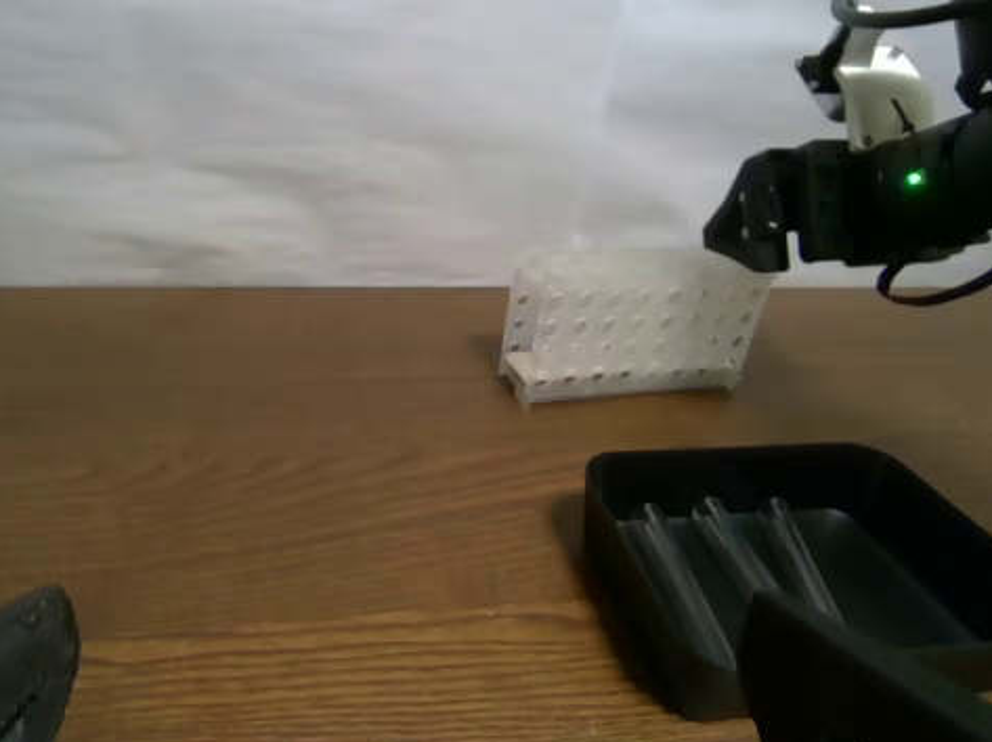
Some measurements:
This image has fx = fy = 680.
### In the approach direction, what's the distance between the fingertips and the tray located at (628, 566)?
Approx. 17.1 centimetres

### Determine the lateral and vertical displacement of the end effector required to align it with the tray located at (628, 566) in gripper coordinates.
9.7 centimetres to the right and 13.9 centimetres down

